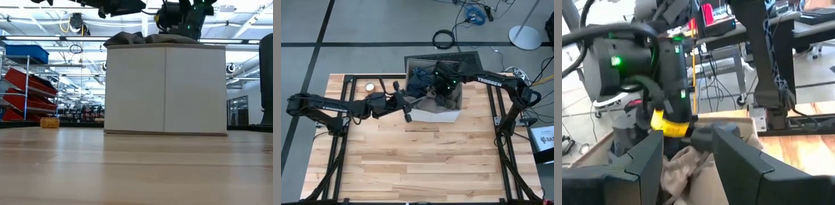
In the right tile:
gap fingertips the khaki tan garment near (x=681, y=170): 14 cm.
